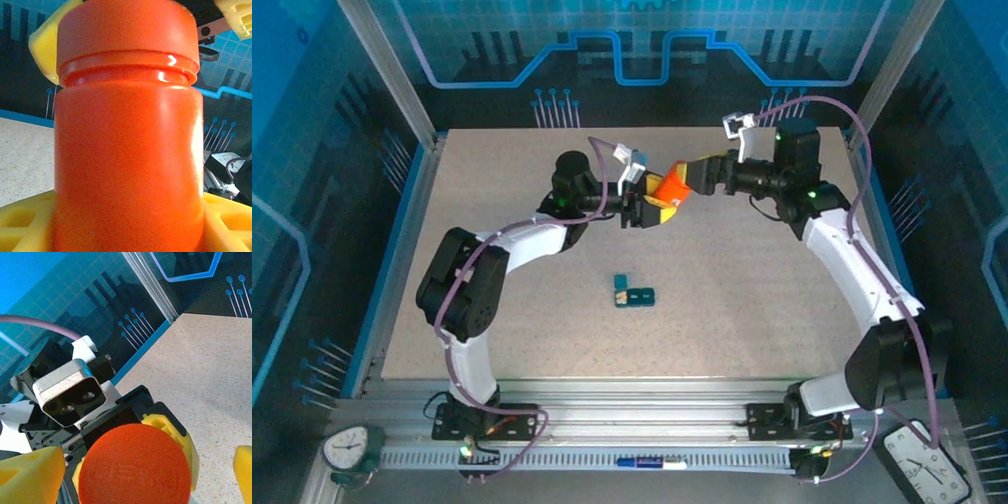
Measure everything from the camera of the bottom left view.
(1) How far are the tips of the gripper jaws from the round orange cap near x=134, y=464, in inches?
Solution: Around 0.4 in
